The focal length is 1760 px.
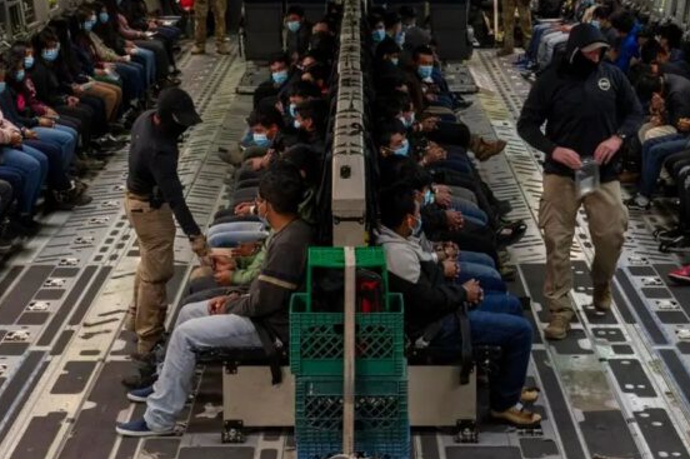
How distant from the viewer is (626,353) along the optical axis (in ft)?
34.8

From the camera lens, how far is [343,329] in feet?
26.5

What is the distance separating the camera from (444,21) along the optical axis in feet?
72.6

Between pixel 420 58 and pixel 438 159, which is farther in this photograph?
pixel 420 58

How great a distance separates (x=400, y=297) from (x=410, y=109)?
4.72m

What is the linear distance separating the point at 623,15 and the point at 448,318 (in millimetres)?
10187

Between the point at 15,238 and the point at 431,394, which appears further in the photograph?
the point at 15,238

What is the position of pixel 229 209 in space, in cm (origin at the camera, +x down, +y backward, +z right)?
(-14, -1197, -79)

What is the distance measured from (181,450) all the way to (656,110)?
718cm

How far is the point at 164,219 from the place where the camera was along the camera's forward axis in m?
10.1

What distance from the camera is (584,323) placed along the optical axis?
442 inches

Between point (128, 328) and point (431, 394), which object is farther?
point (128, 328)

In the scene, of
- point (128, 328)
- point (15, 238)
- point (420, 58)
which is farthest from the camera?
point (420, 58)

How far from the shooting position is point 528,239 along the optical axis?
13504 millimetres

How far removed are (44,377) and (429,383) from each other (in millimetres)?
2455

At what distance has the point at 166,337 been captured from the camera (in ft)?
35.0

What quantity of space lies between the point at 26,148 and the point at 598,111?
5261mm

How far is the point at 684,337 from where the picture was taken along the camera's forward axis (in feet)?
35.8

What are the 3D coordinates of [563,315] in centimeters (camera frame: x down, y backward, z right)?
(53, -1087, 135)

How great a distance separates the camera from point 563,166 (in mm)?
10606

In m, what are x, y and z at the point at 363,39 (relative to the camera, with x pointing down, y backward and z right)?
(-1.72, -15.82, 0.16)

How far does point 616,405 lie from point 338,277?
231 cm

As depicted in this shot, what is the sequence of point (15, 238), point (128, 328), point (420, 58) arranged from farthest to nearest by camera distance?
point (420, 58) > point (15, 238) > point (128, 328)
